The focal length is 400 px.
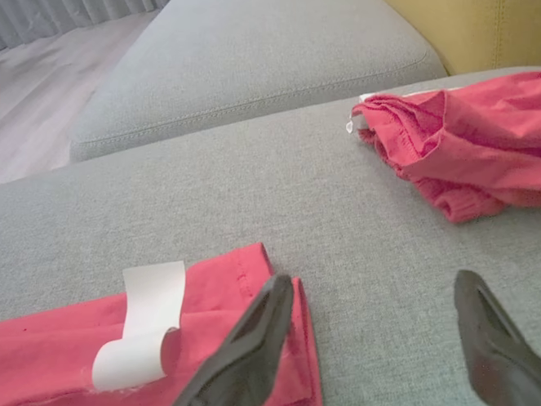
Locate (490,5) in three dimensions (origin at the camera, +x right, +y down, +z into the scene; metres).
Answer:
(0.263, -0.242, 0.464)

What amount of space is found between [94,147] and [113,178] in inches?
10.37

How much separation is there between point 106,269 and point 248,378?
0.203 meters

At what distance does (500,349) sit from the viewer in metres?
0.070

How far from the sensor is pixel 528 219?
0.198 metres

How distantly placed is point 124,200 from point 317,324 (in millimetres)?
197

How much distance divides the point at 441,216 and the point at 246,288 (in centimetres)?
11.7

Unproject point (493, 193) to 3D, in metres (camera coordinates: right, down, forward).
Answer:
(0.116, -0.007, 0.195)

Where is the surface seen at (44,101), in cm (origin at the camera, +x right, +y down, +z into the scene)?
(-101.5, -45.4, 217.8)

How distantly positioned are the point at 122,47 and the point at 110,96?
7.502 feet

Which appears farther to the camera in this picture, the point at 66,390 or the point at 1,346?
the point at 1,346

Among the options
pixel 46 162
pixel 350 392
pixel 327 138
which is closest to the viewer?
pixel 350 392

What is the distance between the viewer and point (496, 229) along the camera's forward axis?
198 millimetres

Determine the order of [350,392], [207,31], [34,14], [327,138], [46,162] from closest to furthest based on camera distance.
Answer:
[350,392] < [327,138] < [207,31] < [46,162] < [34,14]

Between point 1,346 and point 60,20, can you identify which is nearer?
point 1,346

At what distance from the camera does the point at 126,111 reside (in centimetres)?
61.4

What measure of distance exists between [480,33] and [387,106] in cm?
35.4

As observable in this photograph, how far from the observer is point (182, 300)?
188mm

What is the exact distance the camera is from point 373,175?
10.56 inches

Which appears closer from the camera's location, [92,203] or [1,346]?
[1,346]

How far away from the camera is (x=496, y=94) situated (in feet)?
0.834

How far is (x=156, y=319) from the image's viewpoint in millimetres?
185

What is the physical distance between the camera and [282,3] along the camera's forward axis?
83.7 centimetres
